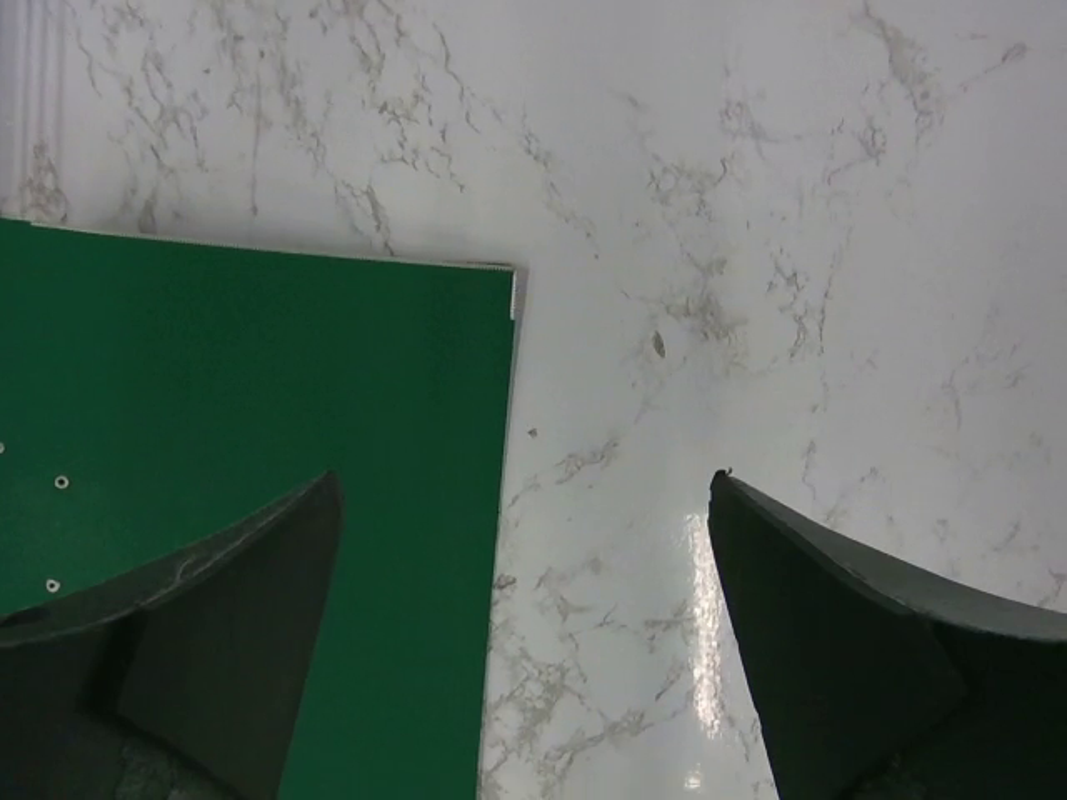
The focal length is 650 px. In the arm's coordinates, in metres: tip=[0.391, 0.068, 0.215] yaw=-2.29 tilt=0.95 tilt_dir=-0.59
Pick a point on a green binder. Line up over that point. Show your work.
Green binder: pixel (184, 382)
Spot straight below the gripper: (596, 467)
Gap right in the picture ≈ -0.207 m
Gap up in the picture ≈ 0.046 m
Picture right, in the arm's axes = (cos(yaw), sin(yaw)) = (cos(-2.29), sin(-2.29)) = (-0.659, -0.752)
Picture up, in the arm's axes = (-sin(yaw), cos(yaw)) = (0.752, -0.659)
Move = gap right × picture right + gap up × picture up = -0.207 × (-0.659, -0.752) + 0.046 × (0.752, -0.659) = (0.171, 0.125) m
Goal = tip + move = (0.391, 0.068) + (0.171, 0.125) = (0.562, 0.193) m
Length of the move = √(0.171² + 0.125²) = 0.212 m
Lined up already (within 0.02 m)? 0.212 ≥ 0.02, so no
